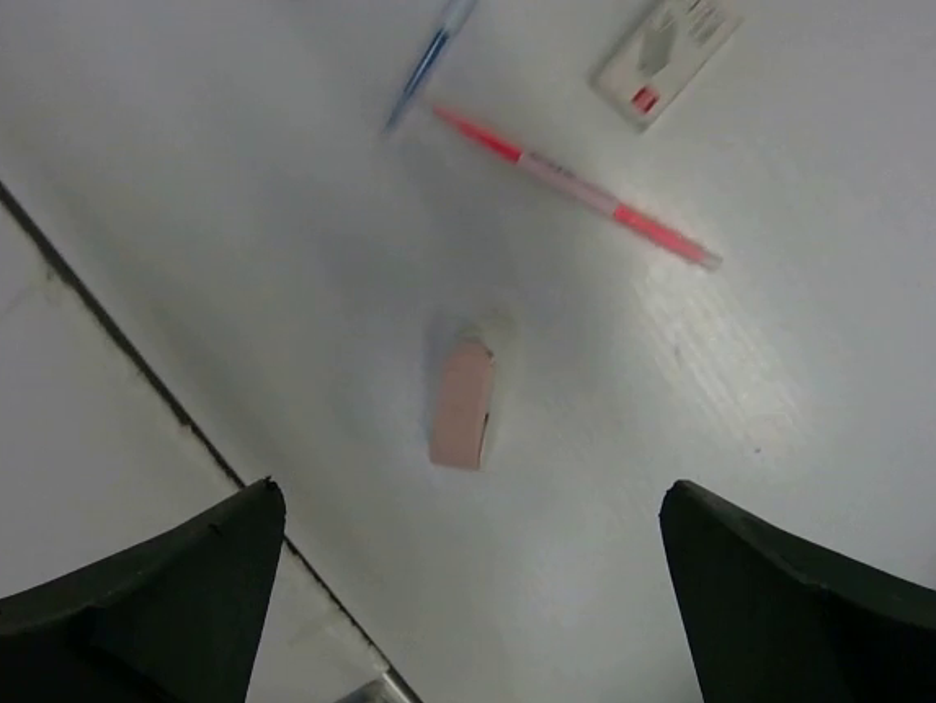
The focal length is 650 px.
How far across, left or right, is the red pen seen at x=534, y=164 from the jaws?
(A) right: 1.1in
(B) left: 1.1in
A
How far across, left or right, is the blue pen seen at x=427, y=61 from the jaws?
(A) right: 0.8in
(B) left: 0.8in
B
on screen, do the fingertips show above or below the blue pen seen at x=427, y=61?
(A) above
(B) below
B
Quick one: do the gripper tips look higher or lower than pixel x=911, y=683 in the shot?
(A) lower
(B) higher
B
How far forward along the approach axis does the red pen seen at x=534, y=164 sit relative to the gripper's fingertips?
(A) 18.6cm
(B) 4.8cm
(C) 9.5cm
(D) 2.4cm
A
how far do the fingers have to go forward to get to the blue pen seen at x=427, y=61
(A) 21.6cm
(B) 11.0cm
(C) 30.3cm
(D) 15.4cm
A
